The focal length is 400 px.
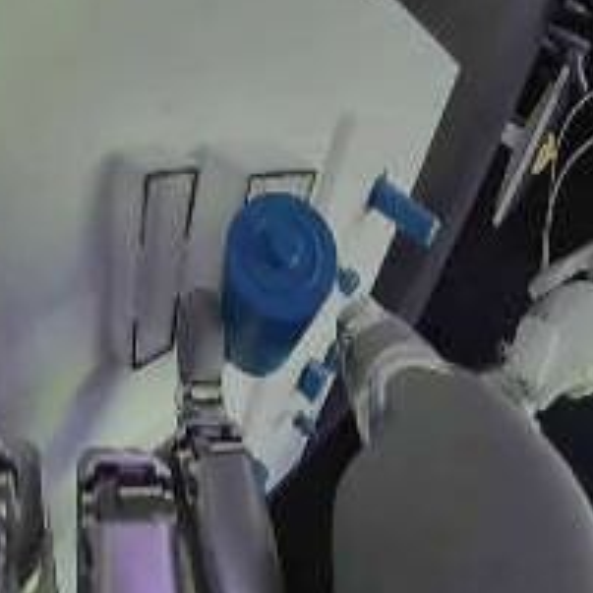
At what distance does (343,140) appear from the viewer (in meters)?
0.201

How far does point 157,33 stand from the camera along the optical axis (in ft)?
0.317

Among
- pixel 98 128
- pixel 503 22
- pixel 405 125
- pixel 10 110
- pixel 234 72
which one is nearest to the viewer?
pixel 10 110

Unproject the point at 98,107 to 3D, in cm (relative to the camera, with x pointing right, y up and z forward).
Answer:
(-4.9, 4.1, 9.2)

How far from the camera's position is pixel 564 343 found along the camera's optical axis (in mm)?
324

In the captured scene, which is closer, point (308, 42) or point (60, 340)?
point (60, 340)

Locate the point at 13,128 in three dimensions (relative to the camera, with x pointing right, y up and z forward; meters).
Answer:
(-0.062, 0.034, 0.075)

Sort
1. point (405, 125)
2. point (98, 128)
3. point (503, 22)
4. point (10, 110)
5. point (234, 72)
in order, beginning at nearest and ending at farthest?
point (10, 110) → point (98, 128) → point (234, 72) → point (405, 125) → point (503, 22)

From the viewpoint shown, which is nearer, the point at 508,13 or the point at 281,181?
the point at 281,181

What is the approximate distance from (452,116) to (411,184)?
76 millimetres

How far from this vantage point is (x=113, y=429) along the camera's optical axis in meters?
0.149

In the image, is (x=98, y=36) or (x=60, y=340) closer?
(x=98, y=36)

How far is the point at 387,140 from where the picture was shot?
24.6 cm

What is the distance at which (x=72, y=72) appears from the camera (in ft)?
0.268

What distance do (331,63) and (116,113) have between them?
100 mm

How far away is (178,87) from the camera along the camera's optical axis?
0.110 m

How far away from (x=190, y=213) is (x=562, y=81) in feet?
5.325

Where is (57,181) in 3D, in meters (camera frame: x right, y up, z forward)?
(-0.060, 0.026, 0.090)

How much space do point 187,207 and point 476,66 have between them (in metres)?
0.332

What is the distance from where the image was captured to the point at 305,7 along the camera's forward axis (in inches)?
5.38

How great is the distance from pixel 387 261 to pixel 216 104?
0.278 metres

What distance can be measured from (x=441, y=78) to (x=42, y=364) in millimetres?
288

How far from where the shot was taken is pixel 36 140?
8.1cm
